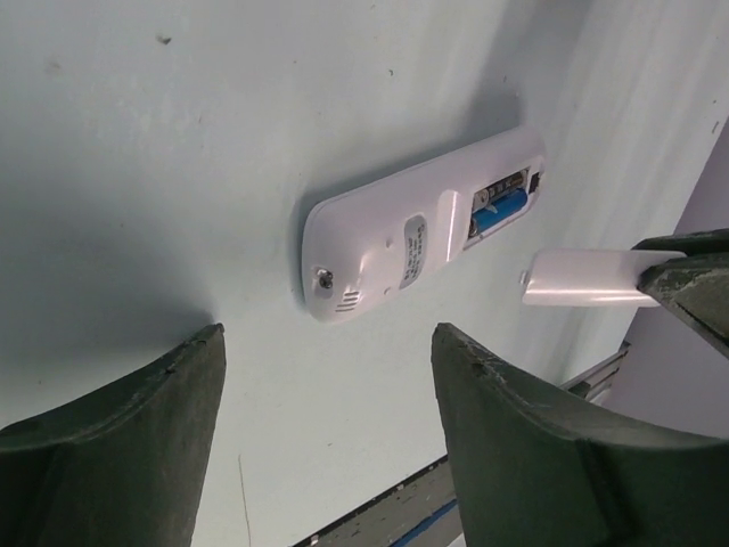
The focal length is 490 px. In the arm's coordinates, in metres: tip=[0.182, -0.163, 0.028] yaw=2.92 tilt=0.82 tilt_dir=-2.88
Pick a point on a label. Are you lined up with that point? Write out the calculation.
Label: at (417, 236)
Where the gripper would land, going straight down: (276, 304)
Error right in the picture ≈ 0.046 m
Error up in the picture ≈ 0.018 m
Picture right, in the arm's axes = (cos(yaw), sin(yaw)) = (cos(2.92), sin(2.92)) = (-0.976, 0.220)
Picture up, in the arm's axes = (-sin(yaw), cos(yaw)) = (-0.220, -0.976)
Move = error right × picture right + error up × picture up = 0.046 × (-0.976, 0.220) + 0.018 × (-0.220, -0.976) = (-0.049, -0.007) m
New position = tip + move = (0.182, -0.163) + (-0.049, -0.007) = (0.133, -0.170) m
Distance to move = √((-0.049)² + (-0.007)²) = 0.049 m
Lined up (within 0.02 m)? 0.049 ≥ 0.02, so no
